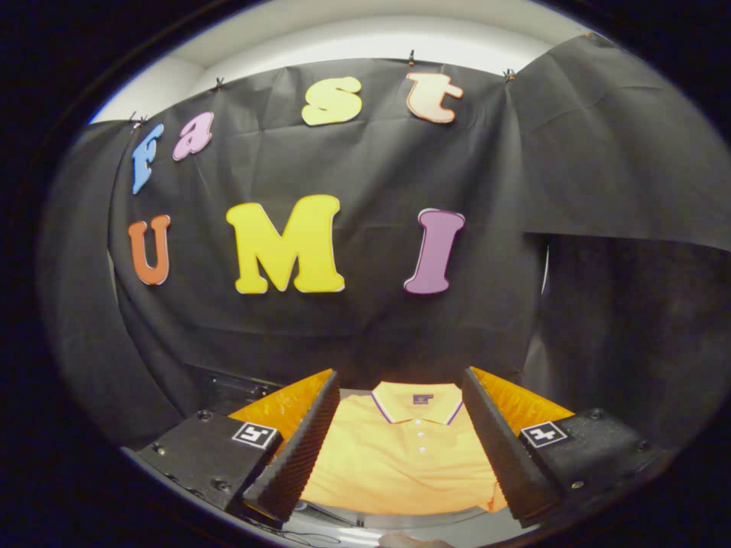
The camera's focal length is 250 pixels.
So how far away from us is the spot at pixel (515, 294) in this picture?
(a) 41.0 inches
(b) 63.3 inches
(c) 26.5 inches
c
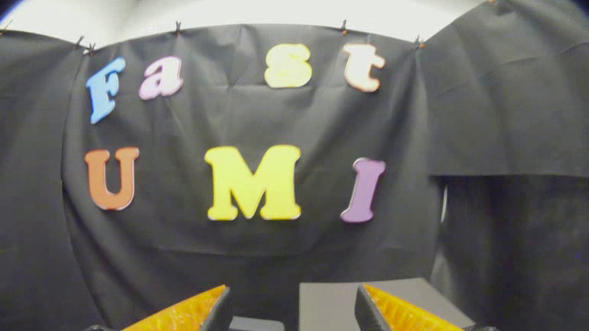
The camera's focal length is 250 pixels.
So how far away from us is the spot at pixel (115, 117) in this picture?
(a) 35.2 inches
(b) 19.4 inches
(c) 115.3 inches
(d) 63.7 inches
a
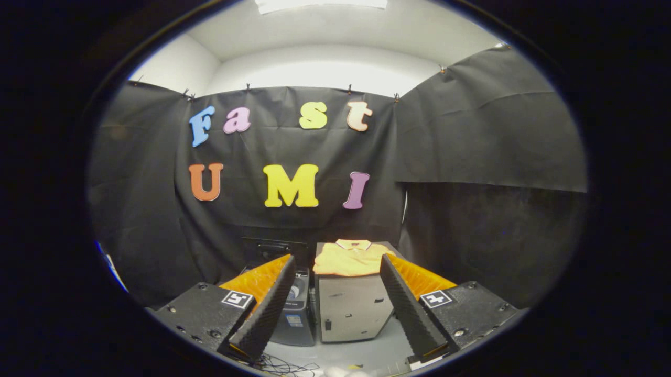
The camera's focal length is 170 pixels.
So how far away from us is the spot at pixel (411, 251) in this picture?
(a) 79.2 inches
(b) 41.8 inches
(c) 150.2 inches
b
